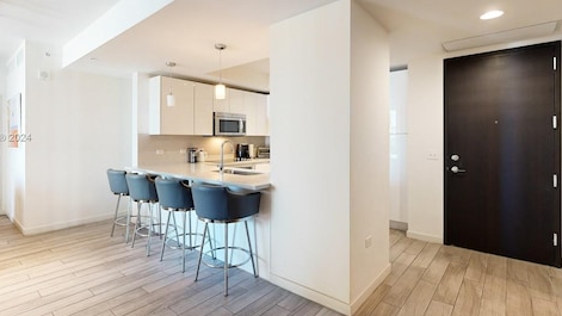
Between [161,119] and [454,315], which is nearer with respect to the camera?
[454,315]

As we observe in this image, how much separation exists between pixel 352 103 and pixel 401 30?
119 centimetres

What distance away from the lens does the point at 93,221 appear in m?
4.66

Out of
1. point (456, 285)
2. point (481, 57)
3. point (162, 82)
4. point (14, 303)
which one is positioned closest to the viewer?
point (14, 303)

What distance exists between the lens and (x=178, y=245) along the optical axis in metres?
3.73

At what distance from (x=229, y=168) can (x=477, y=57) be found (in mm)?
3275

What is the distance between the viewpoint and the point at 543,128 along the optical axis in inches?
129

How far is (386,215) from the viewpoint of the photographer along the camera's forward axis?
2.99 meters

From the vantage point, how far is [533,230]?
3.40m

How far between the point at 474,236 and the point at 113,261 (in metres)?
4.15

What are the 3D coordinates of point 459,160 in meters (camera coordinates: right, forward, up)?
(2.14, 3.74, -0.01)

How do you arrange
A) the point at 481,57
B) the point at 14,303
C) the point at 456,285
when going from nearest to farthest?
the point at 14,303 < the point at 456,285 < the point at 481,57

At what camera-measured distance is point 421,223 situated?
4.07 metres

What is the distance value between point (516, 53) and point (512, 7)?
3.88 ft

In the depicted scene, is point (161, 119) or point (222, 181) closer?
point (222, 181)

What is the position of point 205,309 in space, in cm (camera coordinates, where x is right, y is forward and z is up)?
(-60, 237, -119)

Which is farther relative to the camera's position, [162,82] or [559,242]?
[162,82]

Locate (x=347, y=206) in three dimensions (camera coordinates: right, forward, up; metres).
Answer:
(0.49, 2.29, -0.36)

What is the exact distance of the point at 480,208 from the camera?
3.66 meters

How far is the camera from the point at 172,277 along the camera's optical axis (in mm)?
2879

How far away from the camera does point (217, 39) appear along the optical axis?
9.82ft

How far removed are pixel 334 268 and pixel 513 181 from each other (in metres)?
2.46

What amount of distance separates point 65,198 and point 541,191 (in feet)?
20.1
